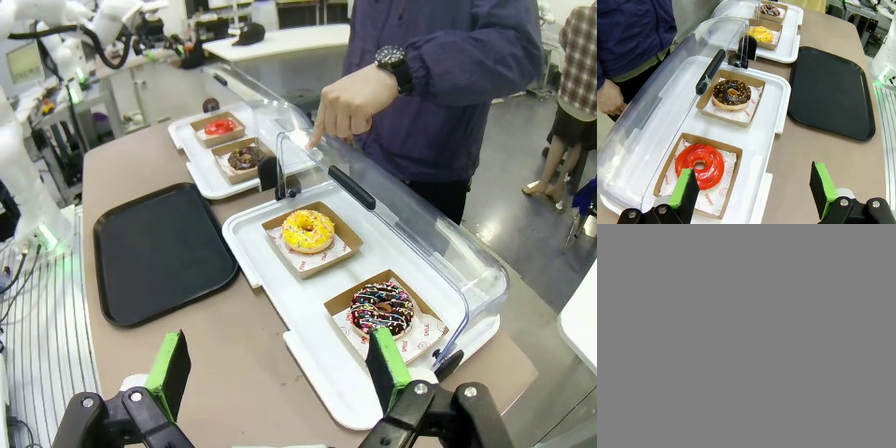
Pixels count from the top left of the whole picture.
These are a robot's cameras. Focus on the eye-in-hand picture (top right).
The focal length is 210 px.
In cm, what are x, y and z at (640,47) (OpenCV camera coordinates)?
(-28.6, -17.3, 50.0)

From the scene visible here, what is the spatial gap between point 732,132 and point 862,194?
332 millimetres

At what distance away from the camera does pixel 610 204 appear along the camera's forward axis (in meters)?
0.309

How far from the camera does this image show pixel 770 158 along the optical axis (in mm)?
440

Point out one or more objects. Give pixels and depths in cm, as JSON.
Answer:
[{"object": "red-iced donut", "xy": [699, 164], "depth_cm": 38.8}]

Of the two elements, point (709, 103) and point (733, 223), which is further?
point (709, 103)

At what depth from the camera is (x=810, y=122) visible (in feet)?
1.669

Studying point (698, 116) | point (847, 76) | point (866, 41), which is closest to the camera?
point (698, 116)

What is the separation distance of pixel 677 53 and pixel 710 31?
0.193 meters

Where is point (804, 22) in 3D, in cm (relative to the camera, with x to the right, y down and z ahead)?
(26.2, -39.6, 85.5)

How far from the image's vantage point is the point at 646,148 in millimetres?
414

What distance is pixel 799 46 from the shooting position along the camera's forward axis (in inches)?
28.59

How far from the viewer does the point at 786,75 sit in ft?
2.006

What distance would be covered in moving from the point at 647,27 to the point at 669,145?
0.321 meters

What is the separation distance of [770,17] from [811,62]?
10.81 inches

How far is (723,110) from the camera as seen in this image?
49.1 cm

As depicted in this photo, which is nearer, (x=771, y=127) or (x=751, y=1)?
(x=771, y=127)

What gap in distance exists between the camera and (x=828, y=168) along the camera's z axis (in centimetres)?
43.7
